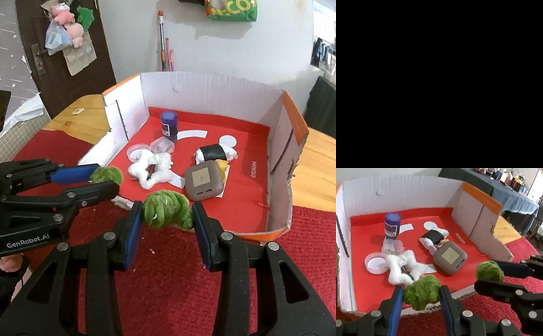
| the surface at column 428, row 307 vs the surface at column 342, row 238 closest | The surface at column 428, row 307. |
| lens-to-surface at column 360, row 213 distance | 0.227 meters. |
| the surface at column 476, row 307 camera range | 0.194 meters. |
| camera range to the surface at column 479, row 322 | 0.070 meters. |
